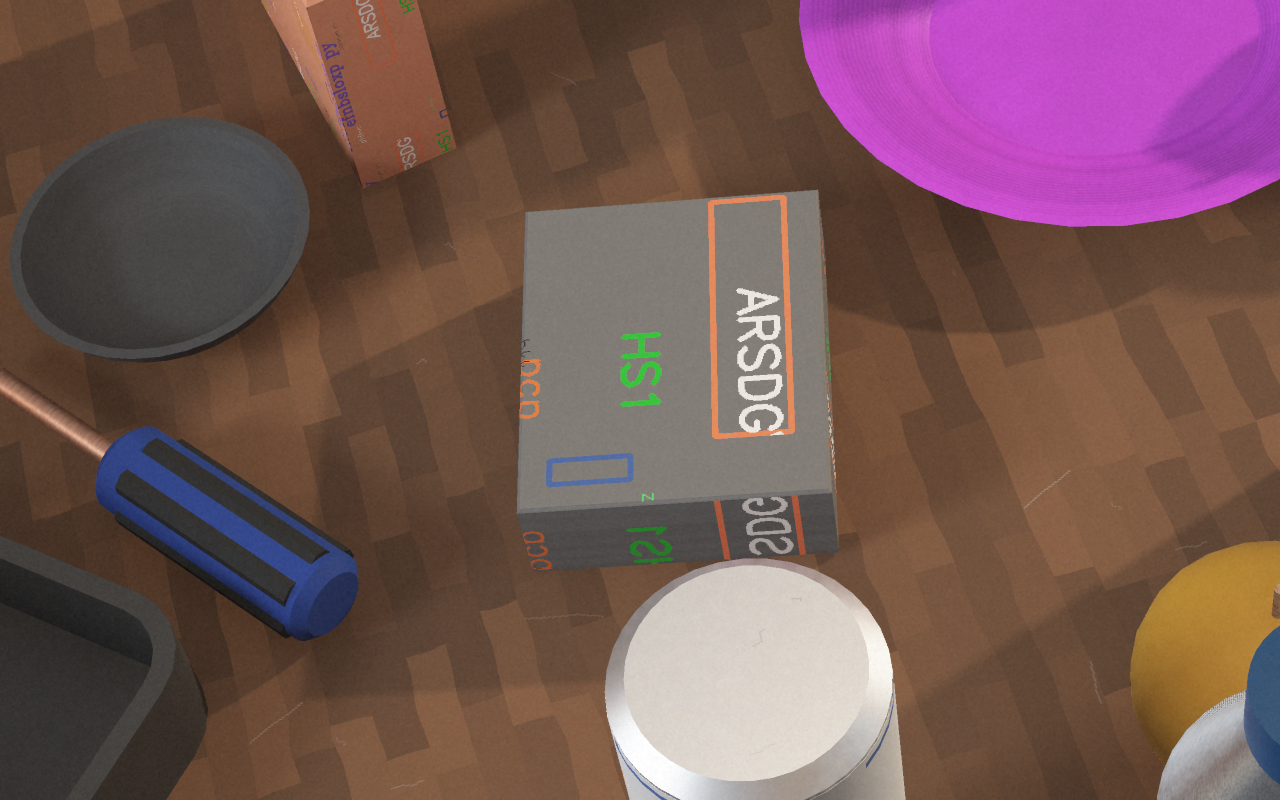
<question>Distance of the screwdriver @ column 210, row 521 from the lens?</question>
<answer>Approx. 690mm.</answer>
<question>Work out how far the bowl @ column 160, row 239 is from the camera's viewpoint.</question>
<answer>Approx. 769mm.</answer>
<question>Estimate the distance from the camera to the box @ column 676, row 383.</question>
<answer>Approx. 692mm.</answer>
